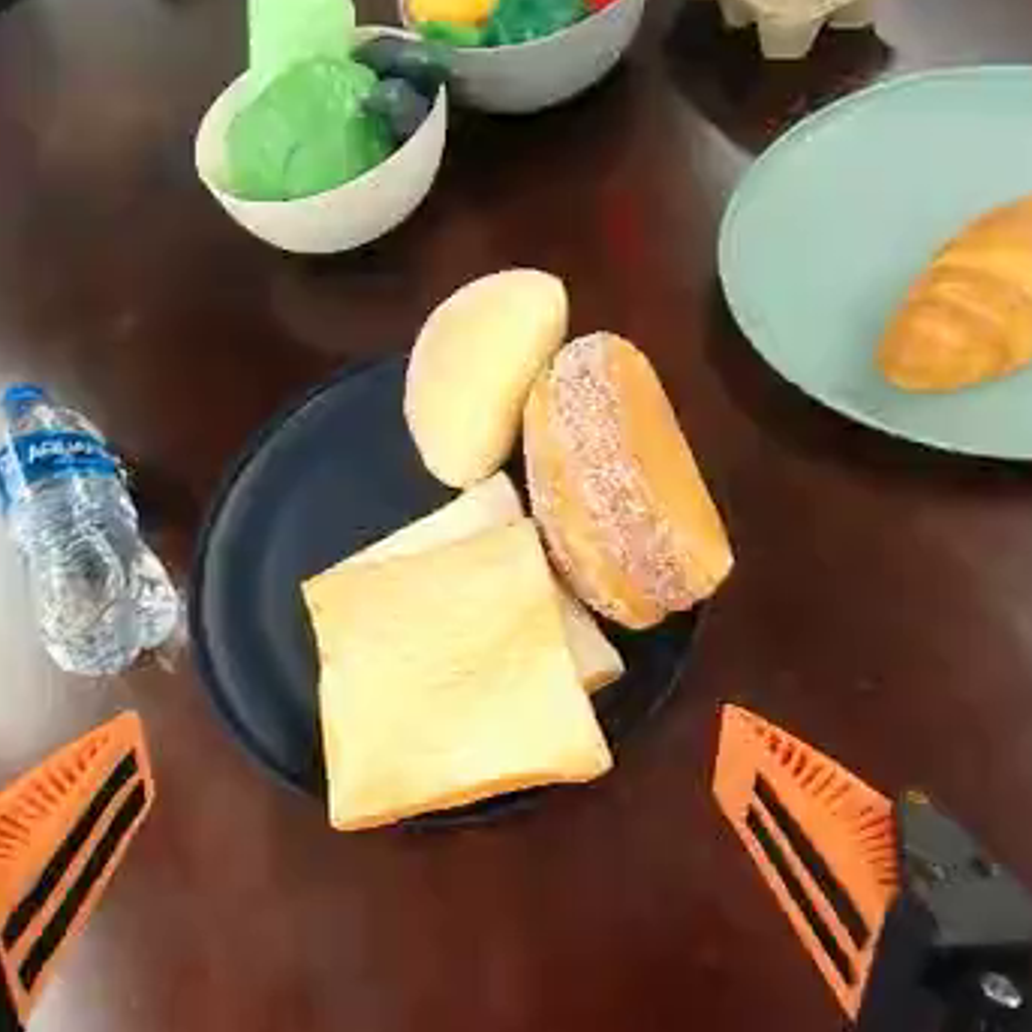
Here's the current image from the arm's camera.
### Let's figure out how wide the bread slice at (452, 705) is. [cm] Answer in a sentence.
The true width of the bread slice at (452, 705) is 10.6 centimeters.

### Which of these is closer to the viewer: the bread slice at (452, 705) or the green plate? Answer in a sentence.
Measured from the camera, the closer of the bread slice at (452, 705) and the green plate is the bread slice.

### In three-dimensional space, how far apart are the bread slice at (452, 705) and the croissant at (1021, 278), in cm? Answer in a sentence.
A string stretched from the bread slice at (452, 705) to the croissant at (1021, 278) would measure 30.6 centimeters.

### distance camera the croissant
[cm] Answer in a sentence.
In camera coordinates, the croissant has a depth of 30.4 centimeters.

